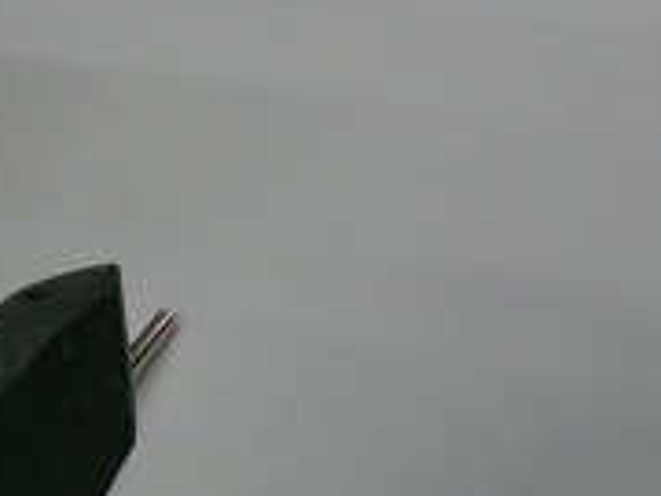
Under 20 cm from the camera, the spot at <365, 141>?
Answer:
no
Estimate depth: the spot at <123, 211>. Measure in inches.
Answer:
Depth: 9.5 in.
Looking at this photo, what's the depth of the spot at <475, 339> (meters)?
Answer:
It's 0.196 m away.
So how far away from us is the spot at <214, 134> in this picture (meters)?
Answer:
Its depth is about 0.262 m.
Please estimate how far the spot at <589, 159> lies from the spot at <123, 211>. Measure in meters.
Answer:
Looks like 0.140 m.
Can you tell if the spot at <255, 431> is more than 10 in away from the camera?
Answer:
no
